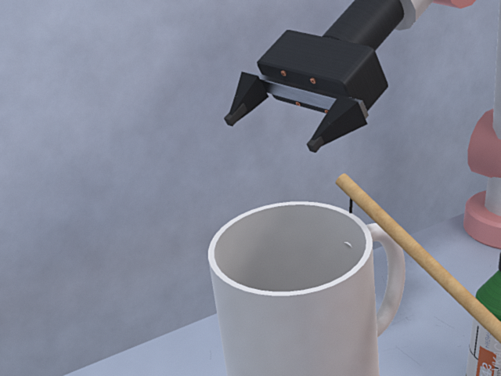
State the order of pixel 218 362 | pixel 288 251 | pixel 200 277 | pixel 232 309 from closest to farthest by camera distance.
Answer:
pixel 232 309, pixel 288 251, pixel 218 362, pixel 200 277

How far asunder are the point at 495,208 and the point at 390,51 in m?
0.278

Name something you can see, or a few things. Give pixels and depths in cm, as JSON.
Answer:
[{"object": "mug", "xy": [307, 317], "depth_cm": 46.9}]

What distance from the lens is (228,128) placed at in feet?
3.964

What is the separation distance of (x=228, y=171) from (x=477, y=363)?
0.444 metres

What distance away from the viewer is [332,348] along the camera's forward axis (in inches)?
19.03

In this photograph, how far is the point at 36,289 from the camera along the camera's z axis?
3.654ft

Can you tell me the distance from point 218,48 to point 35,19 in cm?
24.1

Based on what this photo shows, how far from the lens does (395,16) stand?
85.2 cm

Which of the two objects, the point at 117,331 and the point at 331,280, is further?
the point at 117,331

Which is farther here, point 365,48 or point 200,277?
point 200,277

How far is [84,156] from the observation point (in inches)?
42.93

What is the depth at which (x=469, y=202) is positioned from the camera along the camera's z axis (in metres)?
1.229

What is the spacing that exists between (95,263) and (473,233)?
46.4cm

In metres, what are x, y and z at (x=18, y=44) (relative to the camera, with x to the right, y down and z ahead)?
(-0.236, -0.146, 0.993)

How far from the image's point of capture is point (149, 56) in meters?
1.098

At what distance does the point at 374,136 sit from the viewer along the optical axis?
1382 millimetres

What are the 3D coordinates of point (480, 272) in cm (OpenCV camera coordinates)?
(26.9, 9.9, 114.2)
